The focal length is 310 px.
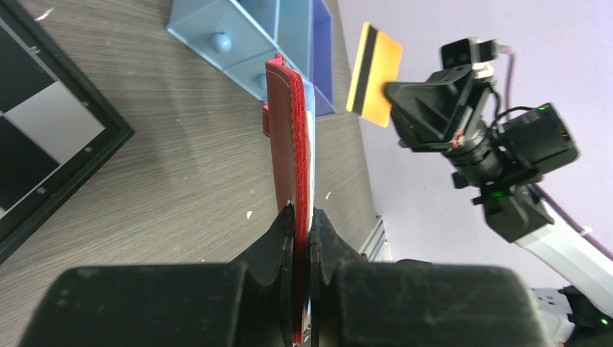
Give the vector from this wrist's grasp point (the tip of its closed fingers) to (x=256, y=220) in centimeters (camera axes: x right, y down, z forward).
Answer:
(-5.5, 3.7, 22.1)

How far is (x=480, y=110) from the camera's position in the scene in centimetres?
33.0

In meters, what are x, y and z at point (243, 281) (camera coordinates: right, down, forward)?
(-0.008, 0.013, 0.038)

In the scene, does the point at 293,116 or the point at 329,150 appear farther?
the point at 329,150

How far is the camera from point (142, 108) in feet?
0.828

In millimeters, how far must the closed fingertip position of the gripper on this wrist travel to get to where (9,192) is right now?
147

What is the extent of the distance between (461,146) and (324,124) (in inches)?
12.25

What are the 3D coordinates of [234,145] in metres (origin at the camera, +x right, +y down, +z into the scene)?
(-0.081, -0.032, 0.350)

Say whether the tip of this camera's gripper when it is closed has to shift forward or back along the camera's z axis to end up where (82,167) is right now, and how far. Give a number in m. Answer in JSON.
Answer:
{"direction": "forward", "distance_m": 0.038}

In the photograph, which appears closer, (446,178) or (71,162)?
(71,162)

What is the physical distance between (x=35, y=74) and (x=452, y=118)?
0.337 meters

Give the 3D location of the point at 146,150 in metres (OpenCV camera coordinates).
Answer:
(-0.129, -0.019, 0.251)

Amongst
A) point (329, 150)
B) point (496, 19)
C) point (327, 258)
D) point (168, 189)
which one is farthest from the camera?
point (496, 19)

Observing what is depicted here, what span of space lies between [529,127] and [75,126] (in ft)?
1.356

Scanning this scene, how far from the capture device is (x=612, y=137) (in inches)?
24.61

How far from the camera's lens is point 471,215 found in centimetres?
76.5

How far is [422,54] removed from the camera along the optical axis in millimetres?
727

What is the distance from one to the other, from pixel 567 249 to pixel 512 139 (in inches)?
6.78

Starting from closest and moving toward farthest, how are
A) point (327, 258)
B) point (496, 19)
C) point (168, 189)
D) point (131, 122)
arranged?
point (327, 258)
point (131, 122)
point (168, 189)
point (496, 19)

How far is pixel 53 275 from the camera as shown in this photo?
18.5cm

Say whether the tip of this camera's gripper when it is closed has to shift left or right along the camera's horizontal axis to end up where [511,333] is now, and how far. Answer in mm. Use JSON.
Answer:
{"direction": "right", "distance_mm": 23}

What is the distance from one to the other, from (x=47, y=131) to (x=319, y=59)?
0.368 m

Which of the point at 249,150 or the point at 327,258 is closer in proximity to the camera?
the point at 327,258

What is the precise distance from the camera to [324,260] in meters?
0.081

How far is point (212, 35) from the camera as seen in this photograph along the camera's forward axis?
290 millimetres

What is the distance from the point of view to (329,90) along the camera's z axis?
44.6 cm

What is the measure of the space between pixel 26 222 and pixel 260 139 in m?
0.262
